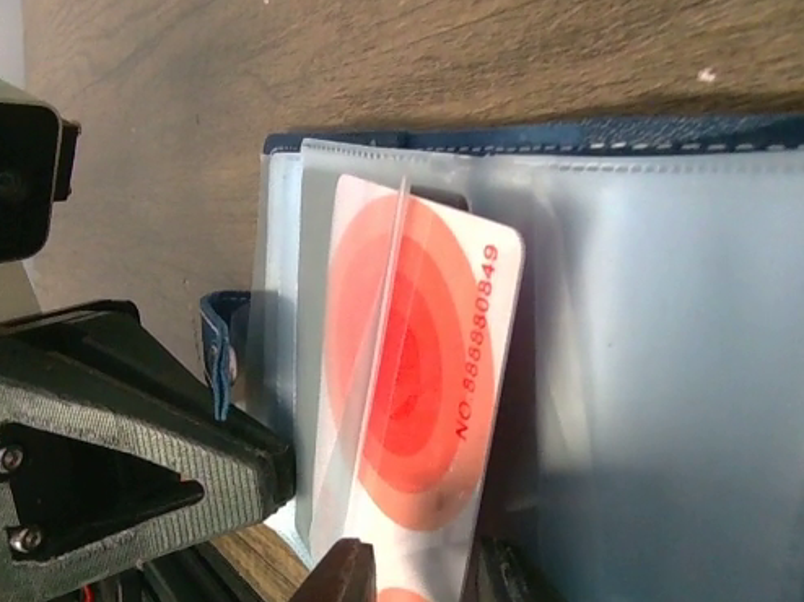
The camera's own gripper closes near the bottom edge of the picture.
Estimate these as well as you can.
forward distance from fingertips along the approach axis to the credit card: 0.02 metres
in-plane offset from the tool axis to the credit card: 0.00 metres to the left and 0.04 metres up
